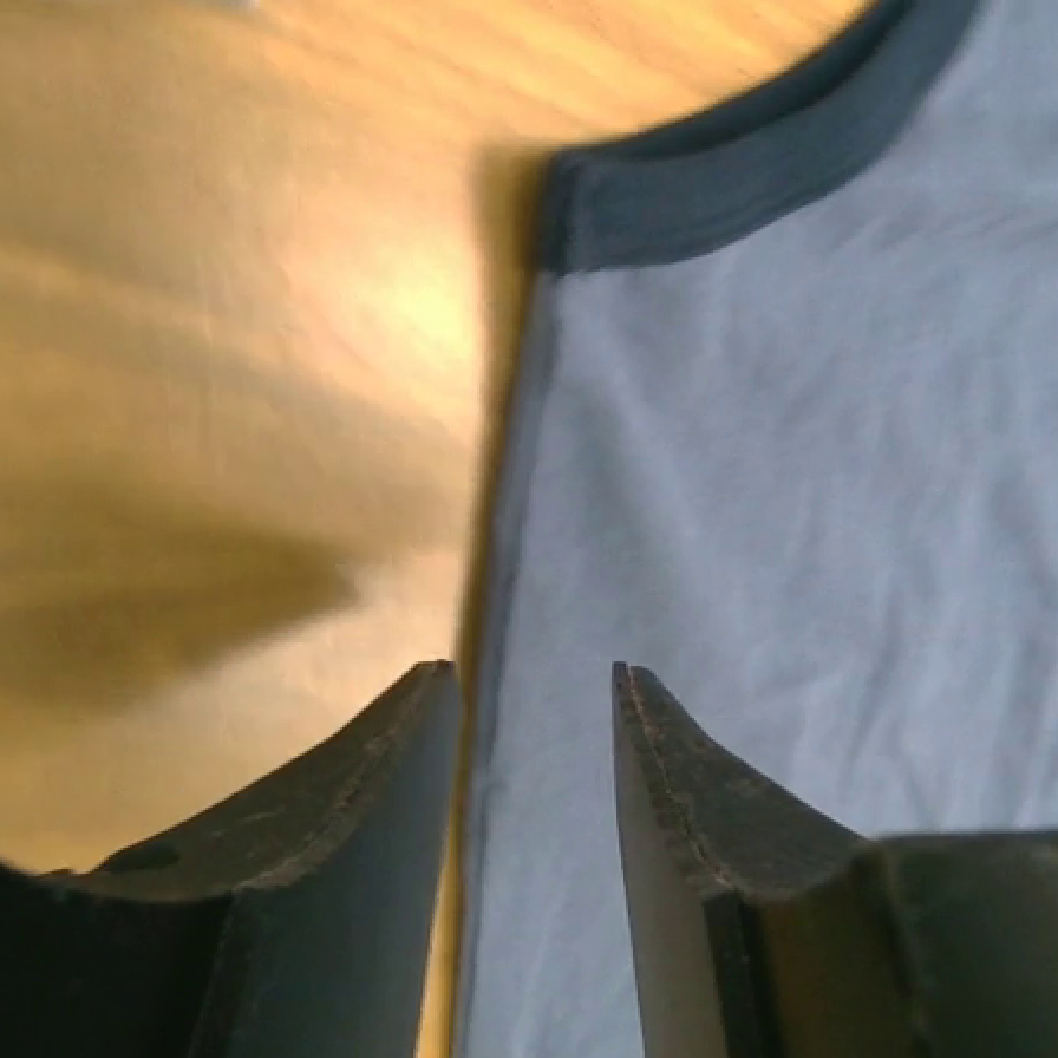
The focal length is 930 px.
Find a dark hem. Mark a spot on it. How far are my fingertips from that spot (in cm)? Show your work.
Where the fingertips would meet: at (532, 681), depth ≈ 14.9 cm
Dark hem: at (664, 194), depth ≈ 16.7 cm
Ahead = object depth - fingertip depth = 16.7 - 14.9 = 1.8 cm
Right of the fingertips ≈ 2.3 cm
Down from the fingertips ≈ -8.6 cm
Straight-line distance = sqrt(ahead^2 + right^2 + down^2) = sqrt(1.8^2 + 2.3^2 + (-8.6)^2) = 9.1 cm
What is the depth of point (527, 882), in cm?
21.1
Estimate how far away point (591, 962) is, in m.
0.233
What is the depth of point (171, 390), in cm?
13.5
